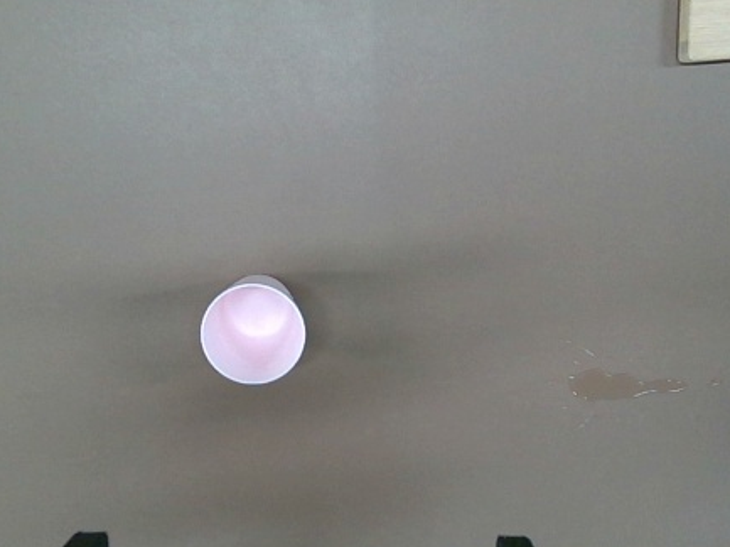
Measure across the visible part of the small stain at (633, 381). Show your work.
Real size ≈ 10.5 cm
Edges: (570, 386), (678, 379)
Size in pixels = sqrt((678 - 570)^2 + (386 - 379)^2) = 108 px
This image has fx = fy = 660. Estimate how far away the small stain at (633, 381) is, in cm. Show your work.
Depth = focal length * real size / size in pixels = 660 * 10.5 / 108 = 64.2 cm
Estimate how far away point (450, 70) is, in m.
0.523
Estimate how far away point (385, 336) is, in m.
0.577
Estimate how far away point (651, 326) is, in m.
0.596
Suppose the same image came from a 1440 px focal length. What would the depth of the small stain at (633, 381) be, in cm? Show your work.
Depth = focal length * real size / size in pixels = 1440 * 10.5 / 108 = 140.0 cm
